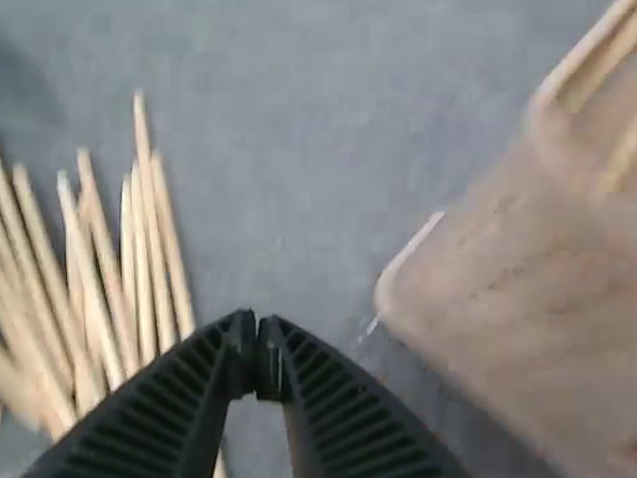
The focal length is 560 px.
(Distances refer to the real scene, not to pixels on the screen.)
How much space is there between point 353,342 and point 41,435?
13.7 cm

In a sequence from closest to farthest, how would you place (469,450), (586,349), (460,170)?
(586,349) < (469,450) < (460,170)

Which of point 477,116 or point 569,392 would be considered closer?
point 569,392

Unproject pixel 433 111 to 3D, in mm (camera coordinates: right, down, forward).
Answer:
(63, -70, 308)

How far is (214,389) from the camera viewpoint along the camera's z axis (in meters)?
0.105

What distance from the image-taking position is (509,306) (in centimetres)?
17.7

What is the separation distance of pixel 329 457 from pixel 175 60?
0.261 meters

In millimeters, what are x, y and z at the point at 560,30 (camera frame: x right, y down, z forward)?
(144, -124, 338)

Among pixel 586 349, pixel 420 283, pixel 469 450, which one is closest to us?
pixel 586 349

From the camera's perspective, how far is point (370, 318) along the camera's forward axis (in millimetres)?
262

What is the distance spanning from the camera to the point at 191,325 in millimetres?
250

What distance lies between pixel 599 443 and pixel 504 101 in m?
0.186

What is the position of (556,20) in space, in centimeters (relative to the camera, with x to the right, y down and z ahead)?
(14.3, -13.1, 34.1)

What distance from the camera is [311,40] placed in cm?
31.5

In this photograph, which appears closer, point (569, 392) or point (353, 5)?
point (569, 392)

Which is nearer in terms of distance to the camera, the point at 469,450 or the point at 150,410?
the point at 150,410

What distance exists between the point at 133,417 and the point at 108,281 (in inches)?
6.83

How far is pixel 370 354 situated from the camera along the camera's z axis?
0.841 ft

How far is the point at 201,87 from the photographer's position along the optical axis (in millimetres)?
295

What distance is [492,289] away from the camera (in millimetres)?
178

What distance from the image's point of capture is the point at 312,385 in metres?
0.106

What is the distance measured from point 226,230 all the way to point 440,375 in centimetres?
12.0

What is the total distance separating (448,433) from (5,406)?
188 mm
